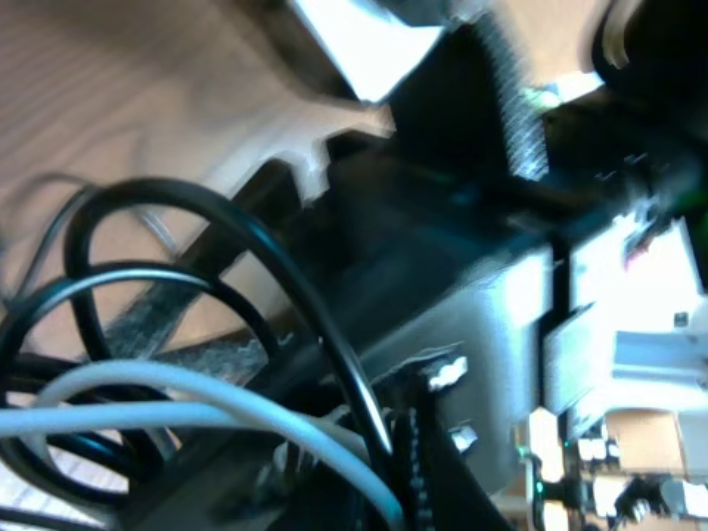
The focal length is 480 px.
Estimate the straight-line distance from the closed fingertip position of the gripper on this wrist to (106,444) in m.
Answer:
0.05

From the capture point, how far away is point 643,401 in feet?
1.10

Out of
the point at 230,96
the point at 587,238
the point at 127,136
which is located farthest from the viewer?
the point at 230,96

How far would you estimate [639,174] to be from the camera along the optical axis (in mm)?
132

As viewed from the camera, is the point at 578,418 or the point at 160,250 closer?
the point at 578,418

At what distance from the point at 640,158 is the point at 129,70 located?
0.30m

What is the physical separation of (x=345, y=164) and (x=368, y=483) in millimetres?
83

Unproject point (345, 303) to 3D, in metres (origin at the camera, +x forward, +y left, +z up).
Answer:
(0.084, 0.001, -0.007)

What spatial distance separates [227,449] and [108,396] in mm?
28

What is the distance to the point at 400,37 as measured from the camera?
0.296ft

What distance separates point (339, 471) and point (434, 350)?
0.03 meters

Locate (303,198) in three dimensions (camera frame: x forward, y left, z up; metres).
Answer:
(0.139, 0.014, 0.019)

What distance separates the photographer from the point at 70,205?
0.872ft

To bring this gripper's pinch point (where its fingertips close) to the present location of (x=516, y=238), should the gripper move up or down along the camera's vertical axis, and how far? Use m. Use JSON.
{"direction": "up", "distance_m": 0.039}

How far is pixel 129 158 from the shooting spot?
11.94 inches

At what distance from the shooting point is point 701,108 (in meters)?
0.12

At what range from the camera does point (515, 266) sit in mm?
80

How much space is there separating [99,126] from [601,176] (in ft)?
0.90

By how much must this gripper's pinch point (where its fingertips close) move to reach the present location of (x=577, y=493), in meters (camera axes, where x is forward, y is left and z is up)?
(1.246, -0.646, -0.632)

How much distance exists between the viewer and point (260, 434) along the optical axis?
81 millimetres

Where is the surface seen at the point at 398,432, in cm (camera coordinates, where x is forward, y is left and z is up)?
(8.1, -0.8, -2.9)

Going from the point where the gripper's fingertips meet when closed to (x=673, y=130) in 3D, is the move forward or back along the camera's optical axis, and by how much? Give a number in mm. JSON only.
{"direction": "forward", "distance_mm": 31}

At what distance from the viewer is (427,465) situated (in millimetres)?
69

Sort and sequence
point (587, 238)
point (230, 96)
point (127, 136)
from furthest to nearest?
1. point (230, 96)
2. point (127, 136)
3. point (587, 238)

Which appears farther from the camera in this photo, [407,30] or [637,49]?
[637,49]

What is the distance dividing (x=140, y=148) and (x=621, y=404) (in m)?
0.38

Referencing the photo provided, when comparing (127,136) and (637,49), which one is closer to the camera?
(637,49)
